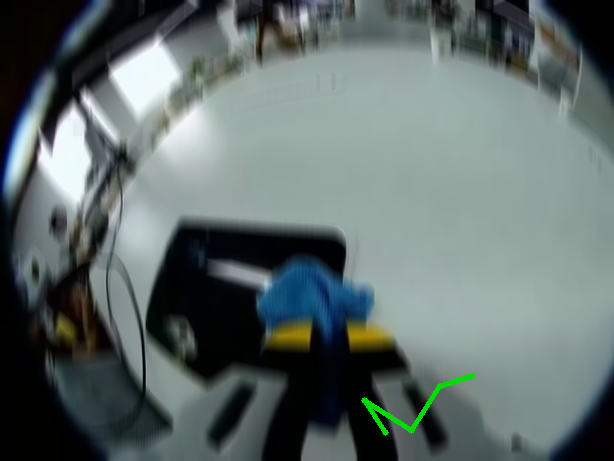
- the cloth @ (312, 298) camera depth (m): 0.110
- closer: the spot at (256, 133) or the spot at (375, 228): spot at (375, 228)
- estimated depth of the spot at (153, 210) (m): 0.279
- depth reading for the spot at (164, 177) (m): 0.332
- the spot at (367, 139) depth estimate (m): 0.212
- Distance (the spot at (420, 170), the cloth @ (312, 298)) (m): 0.157
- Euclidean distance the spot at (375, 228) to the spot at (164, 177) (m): 0.433
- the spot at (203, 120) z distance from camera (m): 0.440
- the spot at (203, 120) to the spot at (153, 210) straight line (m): 0.324
